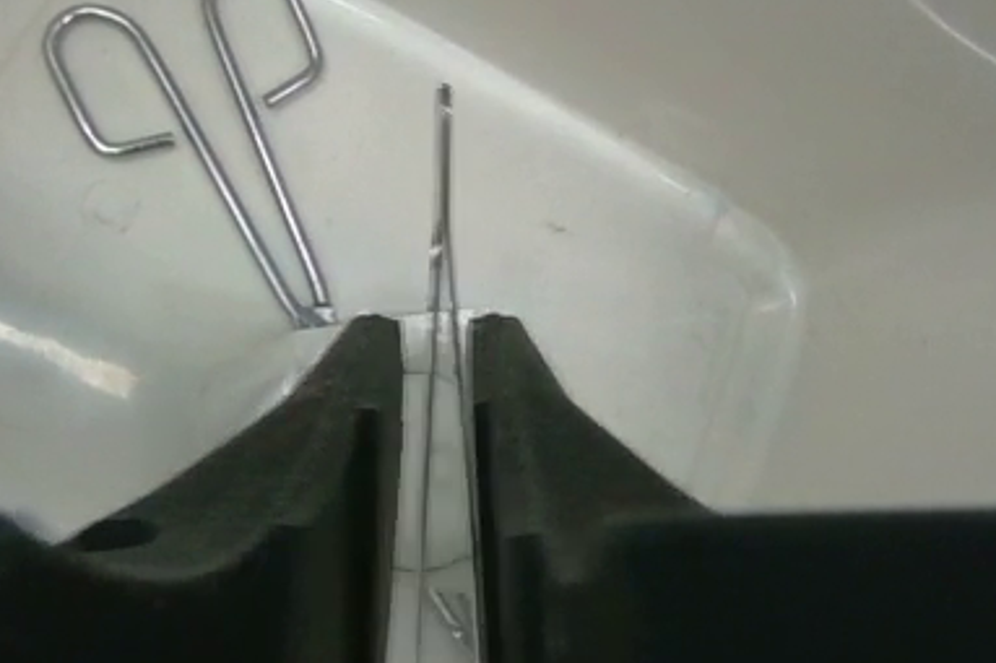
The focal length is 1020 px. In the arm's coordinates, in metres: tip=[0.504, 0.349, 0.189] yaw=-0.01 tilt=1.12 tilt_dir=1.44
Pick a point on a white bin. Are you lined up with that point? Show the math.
White bin: pixel (880, 172)
Spot straight below the gripper: (335, 395)
Error right in the picture ≈ 0.139 m
Error up in the picture ≈ 0.056 m
Picture right, in the arm's axes = (cos(yaw), sin(yaw)) = (cos(-0.01), sin(-0.01)) = (1.000, -0.010)
Picture up, in the arm's axes = (-sin(yaw), cos(yaw)) = (0.010, 1.000)
Move = error right · picture right + error up · picture up = 0.139 · (1.000, -0.010) + 0.056 · (0.010, 1.000) = (0.140, 0.055) m
Goal = tip + move = (0.504, 0.349) + (0.140, 0.055) = (0.644, 0.404) m
Distance to move = √(0.140² + 0.055²) = 0.150 m
Lined up (within 0.02 m)? 0.150 ≥ 0.02, so no
